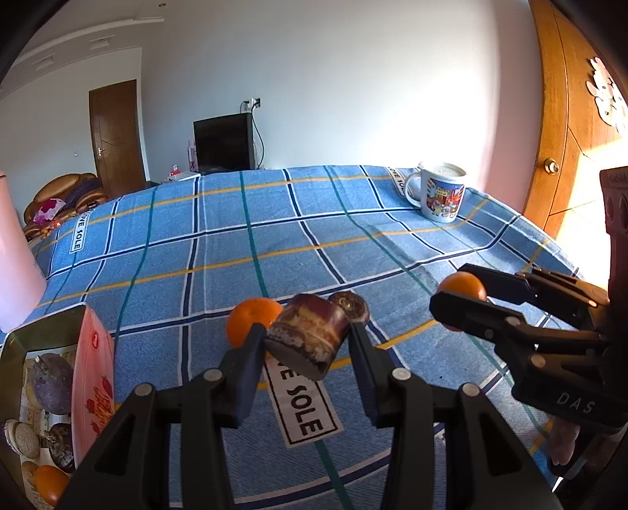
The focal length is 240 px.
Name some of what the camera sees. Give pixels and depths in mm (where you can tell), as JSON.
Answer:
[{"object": "open pink tin", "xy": [94, 373]}, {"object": "blue checked tablecloth", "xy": [243, 243], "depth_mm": 300}, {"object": "dark round fruit", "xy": [351, 306]}]

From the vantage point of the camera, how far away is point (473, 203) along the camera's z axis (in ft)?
1.259

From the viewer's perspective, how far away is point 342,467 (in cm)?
10.2

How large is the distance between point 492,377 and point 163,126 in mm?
3650

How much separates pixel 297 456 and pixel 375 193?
0.413 meters

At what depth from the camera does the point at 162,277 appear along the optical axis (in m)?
0.240

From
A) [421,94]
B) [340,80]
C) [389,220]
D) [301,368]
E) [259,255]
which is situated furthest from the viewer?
[340,80]

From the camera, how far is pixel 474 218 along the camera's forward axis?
36.8cm

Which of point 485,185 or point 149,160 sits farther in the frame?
point 149,160

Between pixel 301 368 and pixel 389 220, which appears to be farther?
pixel 389 220

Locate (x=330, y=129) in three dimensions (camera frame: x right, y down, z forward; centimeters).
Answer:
(13.3, -79.0, 119.3)

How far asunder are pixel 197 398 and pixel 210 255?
0.785 ft

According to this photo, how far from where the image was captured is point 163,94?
2.057 m

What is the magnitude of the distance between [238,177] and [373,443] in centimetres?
39.7

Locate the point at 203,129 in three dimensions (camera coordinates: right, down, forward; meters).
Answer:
(-0.838, -1.128, 1.581)

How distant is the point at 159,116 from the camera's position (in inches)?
91.84

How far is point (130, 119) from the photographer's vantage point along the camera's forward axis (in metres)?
2.579

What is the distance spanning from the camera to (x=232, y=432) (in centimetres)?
11.8
